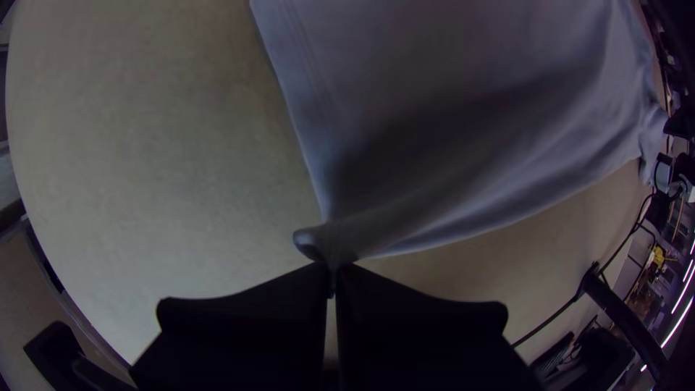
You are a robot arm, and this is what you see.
Operator: Tell me the distance from the camera to the point at (x=295, y=30). Report lengths in m.
Robot: 0.091 m
Operator: Given 0.07 m, is the spot at (x=462, y=131) nearer the camera than that? True or false?
Robot: False
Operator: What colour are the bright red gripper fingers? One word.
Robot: Black
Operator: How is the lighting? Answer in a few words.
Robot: Dim, with dark shadows
Operator: What's the distance from my viewpoint to the point at (x=177, y=72)? Report lengths in m.
Robot: 0.096 m
Operator: The spot at (x=462, y=131) and the point at (x=209, y=119): distance? Report lengths in m.
Robot: 0.126 m
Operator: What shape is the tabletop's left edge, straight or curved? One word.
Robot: Curved
